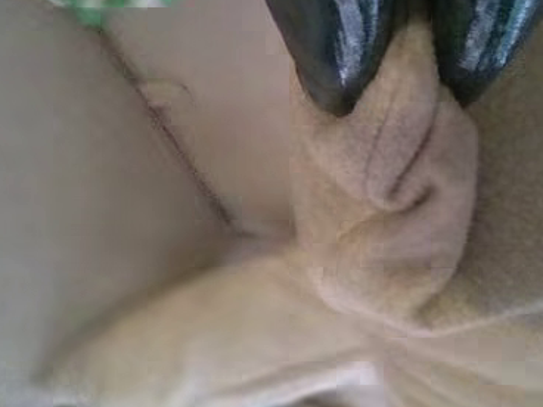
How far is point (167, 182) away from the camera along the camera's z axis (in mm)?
882

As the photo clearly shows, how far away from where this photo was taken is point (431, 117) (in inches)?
2.87

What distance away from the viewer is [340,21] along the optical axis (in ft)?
0.216

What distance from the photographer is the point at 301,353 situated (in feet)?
2.258

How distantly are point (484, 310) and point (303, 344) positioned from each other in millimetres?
603

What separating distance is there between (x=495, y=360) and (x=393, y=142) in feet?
0.206

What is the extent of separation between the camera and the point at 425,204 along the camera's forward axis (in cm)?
8.0

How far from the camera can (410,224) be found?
83 millimetres

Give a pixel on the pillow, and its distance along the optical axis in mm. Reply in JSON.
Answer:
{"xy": [425, 283], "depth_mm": 89}

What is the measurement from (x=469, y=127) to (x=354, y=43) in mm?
20

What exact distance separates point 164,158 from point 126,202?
0.266ft

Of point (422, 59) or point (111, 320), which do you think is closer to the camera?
point (422, 59)

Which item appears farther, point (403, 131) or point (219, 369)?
point (219, 369)

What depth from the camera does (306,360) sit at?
0.690 metres

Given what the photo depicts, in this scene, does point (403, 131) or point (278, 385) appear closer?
point (403, 131)

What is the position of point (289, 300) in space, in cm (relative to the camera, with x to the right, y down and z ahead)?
(2.3, 10.8, 67.6)

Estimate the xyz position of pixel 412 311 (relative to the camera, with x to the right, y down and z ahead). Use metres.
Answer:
(0.022, 0.017, 0.091)

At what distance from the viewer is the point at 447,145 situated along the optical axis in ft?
0.244
